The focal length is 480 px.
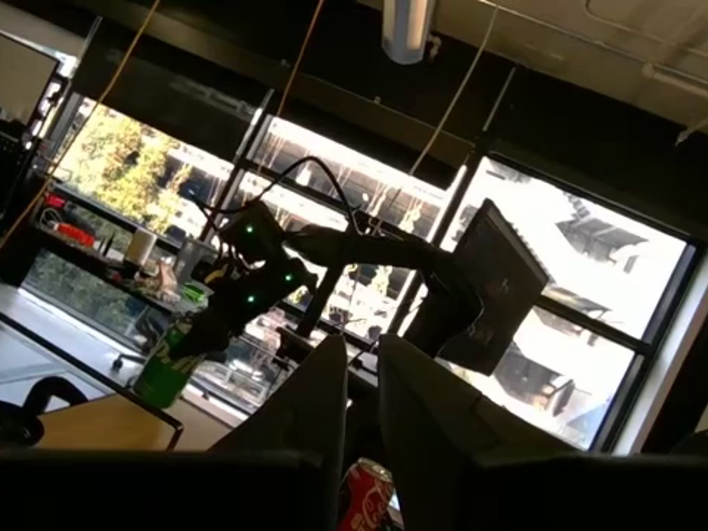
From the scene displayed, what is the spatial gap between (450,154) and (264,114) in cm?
128.6

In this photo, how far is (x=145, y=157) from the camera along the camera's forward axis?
3329 mm

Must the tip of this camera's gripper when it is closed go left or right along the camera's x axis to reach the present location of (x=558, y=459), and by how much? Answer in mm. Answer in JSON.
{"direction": "right", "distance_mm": 16}

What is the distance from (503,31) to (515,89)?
0.35 m

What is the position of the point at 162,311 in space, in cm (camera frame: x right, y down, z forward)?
(-93.5, 22.8, 226.1)

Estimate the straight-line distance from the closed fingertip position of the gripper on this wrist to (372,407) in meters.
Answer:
0.67

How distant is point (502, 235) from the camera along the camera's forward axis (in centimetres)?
131.7

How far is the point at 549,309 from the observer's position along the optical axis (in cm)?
312.2

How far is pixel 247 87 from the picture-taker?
3.28 metres

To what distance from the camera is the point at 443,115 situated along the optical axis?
309.3 cm

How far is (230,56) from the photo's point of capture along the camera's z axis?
3.22 metres

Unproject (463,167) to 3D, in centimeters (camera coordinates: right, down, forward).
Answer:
(68.9, -62.1, 310.0)

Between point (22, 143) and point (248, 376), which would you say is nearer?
point (22, 143)

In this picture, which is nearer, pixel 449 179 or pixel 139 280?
pixel 139 280

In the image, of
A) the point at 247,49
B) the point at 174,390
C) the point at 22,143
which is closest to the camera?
the point at 174,390

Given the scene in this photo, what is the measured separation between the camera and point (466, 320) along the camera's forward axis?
764 millimetres

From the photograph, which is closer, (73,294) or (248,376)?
(248,376)

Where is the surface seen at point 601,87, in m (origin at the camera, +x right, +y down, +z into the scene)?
(1.455, -1.052, 2.948)

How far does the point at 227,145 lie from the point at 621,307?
9.104 feet

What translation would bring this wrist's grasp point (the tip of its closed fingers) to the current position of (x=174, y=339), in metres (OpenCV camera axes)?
(-0.244, 0.081, 0.517)

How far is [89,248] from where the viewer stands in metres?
2.21

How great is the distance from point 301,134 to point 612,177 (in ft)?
6.42

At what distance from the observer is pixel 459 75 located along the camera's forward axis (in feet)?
10.15

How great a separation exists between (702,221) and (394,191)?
5.905ft

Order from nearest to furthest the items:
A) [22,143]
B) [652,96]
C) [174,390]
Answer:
[174,390], [22,143], [652,96]

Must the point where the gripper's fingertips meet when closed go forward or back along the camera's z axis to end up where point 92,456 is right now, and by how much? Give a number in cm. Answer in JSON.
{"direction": "back", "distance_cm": 7.6}

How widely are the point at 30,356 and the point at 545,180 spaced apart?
334.4 centimetres
